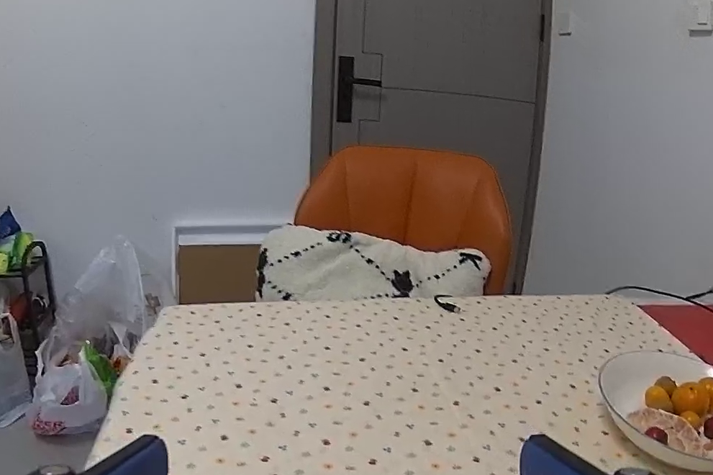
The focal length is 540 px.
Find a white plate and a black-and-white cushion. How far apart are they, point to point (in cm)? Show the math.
White plate: at (626, 376), depth ≈ 52.7 cm
Black-and-white cushion: at (302, 262), depth ≈ 109.3 cm
Difference across the image ≈ 43.3 cm
Depth difference = 109.3 − 52.7 = 56.6 cm
Total distance = √(difference across the image² + depth difference²) = √(43.3² + 56.6²) = 71.3 cm
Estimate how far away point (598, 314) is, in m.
0.738
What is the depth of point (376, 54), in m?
1.736
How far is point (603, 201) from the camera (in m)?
1.578
